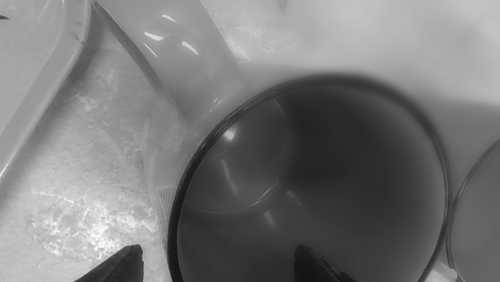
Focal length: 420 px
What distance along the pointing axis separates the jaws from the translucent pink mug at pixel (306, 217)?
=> About 42 millimeters, forward only.
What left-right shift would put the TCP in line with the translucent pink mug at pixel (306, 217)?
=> Maybe 40 millimeters right.
